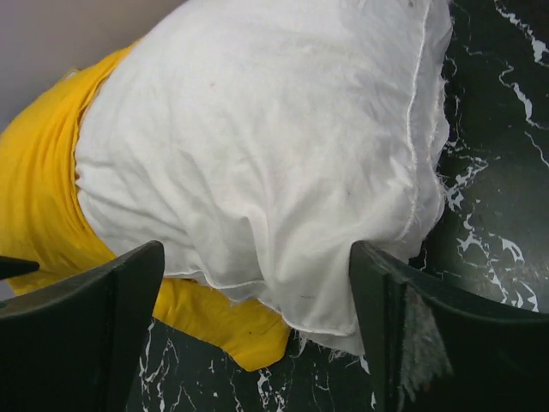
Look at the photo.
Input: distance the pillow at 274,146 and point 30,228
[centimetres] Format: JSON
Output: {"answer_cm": 32.6}
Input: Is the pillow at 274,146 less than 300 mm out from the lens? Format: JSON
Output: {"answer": true}
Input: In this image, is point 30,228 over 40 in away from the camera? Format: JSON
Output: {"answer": false}
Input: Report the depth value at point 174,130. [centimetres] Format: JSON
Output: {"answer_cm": 21.9}
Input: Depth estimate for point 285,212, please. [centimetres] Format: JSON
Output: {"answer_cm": 17.6}
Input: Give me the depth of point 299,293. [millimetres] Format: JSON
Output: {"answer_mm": 180}
